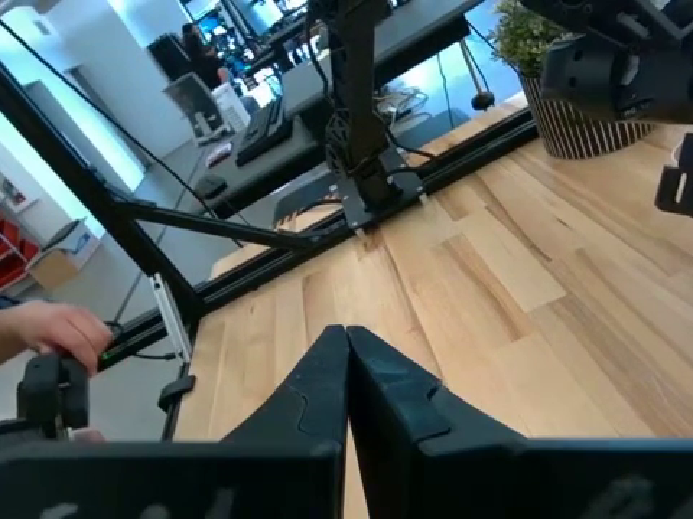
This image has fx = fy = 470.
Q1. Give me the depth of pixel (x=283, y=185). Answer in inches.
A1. 41.8

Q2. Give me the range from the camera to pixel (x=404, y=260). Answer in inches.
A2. 24.4

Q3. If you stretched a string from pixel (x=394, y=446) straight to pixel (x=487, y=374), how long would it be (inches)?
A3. 14.8

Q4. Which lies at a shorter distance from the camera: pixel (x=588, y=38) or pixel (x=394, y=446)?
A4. pixel (x=394, y=446)

